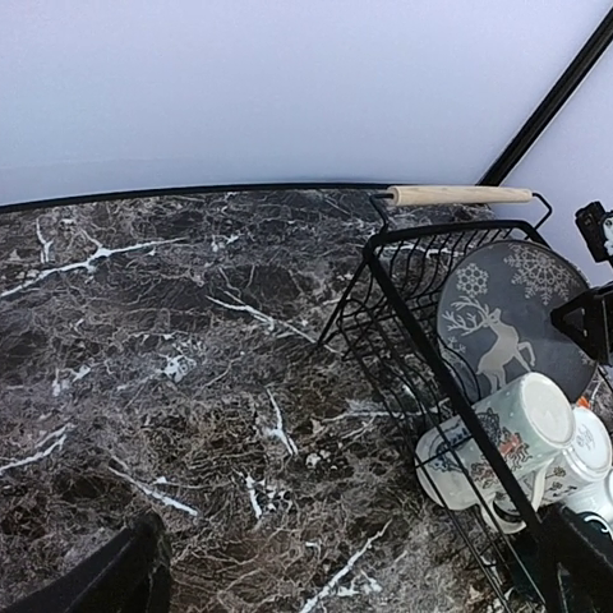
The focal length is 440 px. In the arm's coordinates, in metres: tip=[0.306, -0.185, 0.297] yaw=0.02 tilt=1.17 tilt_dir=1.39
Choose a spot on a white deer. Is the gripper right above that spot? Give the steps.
White deer: at (507, 348)
Going straight down, the gripper lands at: (203, 587)
Offset right in the picture ~ 0.264 m
Offset up in the picture ~ 0.239 m
Picture right, in the arm's axes = (cos(yaw), sin(yaw)) = (cos(0.02), sin(0.02)) = (1.000, 0.020)
Picture up, in the arm's axes = (-sin(yaw), cos(yaw)) = (-0.020, 1.000)
Move = offset right * picture right + offset up * picture up = 0.264 * (1.000, 0.020) + 0.239 * (-0.020, 1.000) = (0.259, 0.244) m
Goal = tip + move = (0.306, -0.185) + (0.259, 0.244) = (0.565, 0.059) m
Distance to move = sqrt(0.259**2 + 0.244**2) = 0.356 m
Lined up (within 0.02 m)? 0.356 >= 0.02, so no
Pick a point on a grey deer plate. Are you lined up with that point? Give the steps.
Grey deer plate: at (505, 287)
Going straight down, the gripper lands at: (203, 587)
Offset right in the picture ~ 0.252 m
Offset up in the picture ~ 0.295 m
Picture right, in the arm's axes = (cos(yaw), sin(yaw)) = (cos(0.02), sin(0.02)) = (1.000, 0.020)
Picture up, in the arm's axes = (-sin(yaw), cos(yaw)) = (-0.020, 1.000)
Move = offset right * picture right + offset up * picture up = 0.252 * (1.000, 0.020) + 0.295 * (-0.020, 1.000) = (0.246, 0.300) m
Goal = tip + move = (0.306, -0.185) + (0.246, 0.300) = (0.552, 0.115) m
Distance to move = sqrt(0.246**2 + 0.300**2) = 0.388 m
Lined up (within 0.02 m)? 0.388 >= 0.02, so no
